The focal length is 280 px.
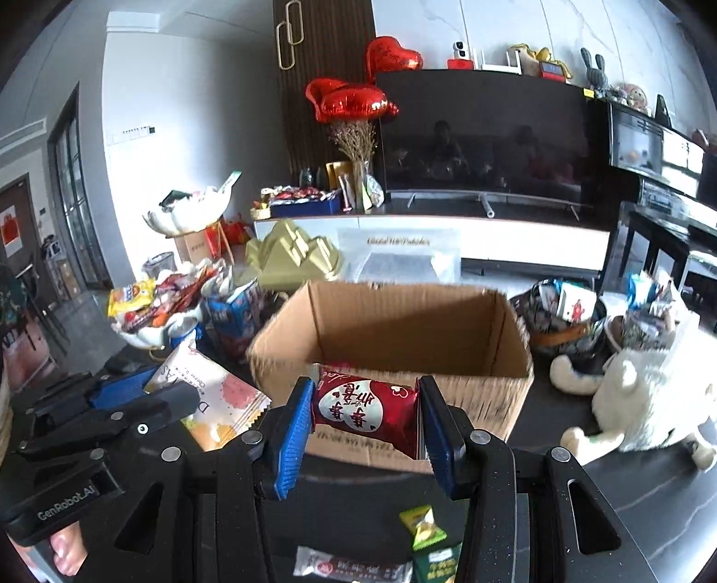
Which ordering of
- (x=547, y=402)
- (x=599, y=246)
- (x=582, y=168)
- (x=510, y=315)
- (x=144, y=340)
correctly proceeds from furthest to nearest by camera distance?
(x=582, y=168) > (x=599, y=246) > (x=144, y=340) > (x=547, y=402) > (x=510, y=315)

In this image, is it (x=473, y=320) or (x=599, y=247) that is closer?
(x=473, y=320)

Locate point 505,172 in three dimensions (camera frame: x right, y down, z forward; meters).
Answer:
(0.775, -0.646, 1.276)

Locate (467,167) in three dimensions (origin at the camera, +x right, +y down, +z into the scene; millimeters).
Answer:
(576, -669, 1330)

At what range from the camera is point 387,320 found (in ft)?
1.10

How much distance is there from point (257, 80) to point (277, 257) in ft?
11.16

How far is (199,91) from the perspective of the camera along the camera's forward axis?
6.063 ft

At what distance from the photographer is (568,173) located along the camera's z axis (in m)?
1.14

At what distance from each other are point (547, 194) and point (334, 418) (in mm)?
1655

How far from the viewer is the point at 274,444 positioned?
6.9 centimetres

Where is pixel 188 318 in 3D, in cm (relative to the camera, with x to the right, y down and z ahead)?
(-26.1, 3.8, 37.7)

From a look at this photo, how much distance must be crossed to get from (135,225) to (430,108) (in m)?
2.14

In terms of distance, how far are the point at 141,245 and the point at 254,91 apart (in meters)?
2.21

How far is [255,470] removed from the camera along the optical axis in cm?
6.1

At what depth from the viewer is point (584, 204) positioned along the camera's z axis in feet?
3.85

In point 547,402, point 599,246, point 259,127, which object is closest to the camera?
point 547,402

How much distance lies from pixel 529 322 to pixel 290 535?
44.6 centimetres

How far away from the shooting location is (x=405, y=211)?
133.1cm

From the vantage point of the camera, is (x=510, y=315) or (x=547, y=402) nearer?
(x=510, y=315)

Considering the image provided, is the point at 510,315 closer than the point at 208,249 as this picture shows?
Yes

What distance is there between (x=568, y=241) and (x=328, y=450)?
136.0 cm

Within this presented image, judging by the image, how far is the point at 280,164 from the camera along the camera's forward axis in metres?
3.32

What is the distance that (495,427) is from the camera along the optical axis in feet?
0.61
